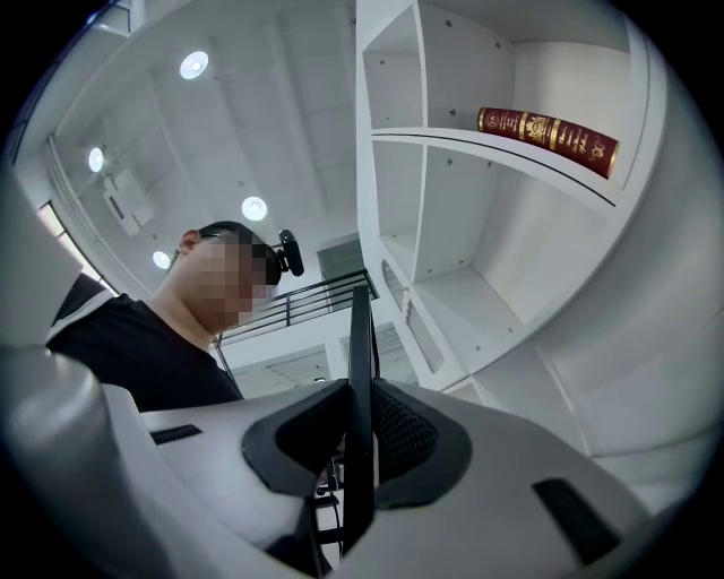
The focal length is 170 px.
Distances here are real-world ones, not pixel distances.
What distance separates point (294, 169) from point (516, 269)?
12.339 feet

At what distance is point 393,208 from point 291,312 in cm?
268.5

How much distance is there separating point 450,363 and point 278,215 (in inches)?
157.37

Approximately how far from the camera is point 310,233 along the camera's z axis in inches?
144.54

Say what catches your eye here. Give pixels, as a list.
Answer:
- red book (549, 136)

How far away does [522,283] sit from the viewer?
37.0 cm

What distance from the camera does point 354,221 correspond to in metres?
3.77

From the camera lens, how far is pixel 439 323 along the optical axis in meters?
0.44

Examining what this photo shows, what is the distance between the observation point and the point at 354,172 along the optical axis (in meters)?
3.16

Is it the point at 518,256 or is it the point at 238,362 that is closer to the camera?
the point at 518,256

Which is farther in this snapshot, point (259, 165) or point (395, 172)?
point (259, 165)

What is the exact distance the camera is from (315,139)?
246.5 centimetres

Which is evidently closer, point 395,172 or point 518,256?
point 518,256

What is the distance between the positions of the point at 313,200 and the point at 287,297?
2.11 meters

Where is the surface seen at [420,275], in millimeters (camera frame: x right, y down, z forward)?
(175, -54, 524)

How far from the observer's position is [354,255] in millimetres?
3758

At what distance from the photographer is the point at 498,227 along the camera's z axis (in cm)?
39.6

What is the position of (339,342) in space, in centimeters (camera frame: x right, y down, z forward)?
(-33.0, 65.5, 217.8)
